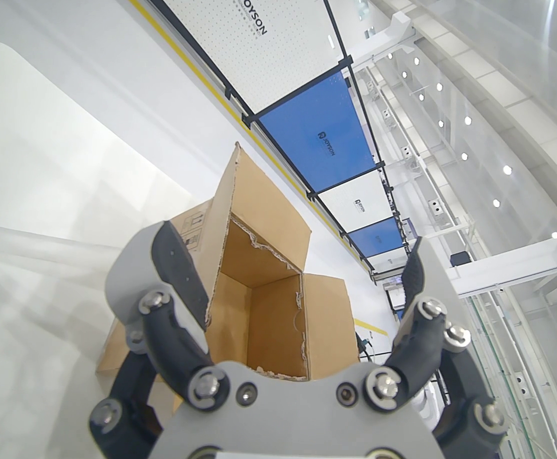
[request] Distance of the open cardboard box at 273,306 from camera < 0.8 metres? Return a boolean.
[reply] true
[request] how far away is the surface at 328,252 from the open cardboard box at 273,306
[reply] approximately 2.80 metres
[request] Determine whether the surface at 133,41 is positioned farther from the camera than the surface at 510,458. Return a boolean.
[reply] false
